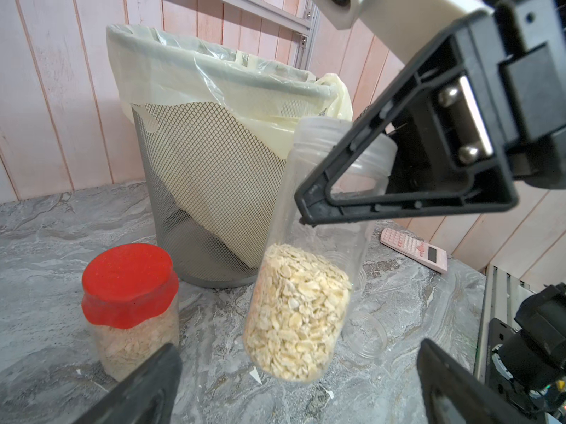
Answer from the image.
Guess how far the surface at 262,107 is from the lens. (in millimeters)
224 mm
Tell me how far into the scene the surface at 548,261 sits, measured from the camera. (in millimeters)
510 mm
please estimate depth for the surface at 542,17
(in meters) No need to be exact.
0.08 m
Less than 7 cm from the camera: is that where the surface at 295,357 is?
no
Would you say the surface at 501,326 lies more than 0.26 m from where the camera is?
yes
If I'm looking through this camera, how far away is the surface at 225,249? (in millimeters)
410 mm
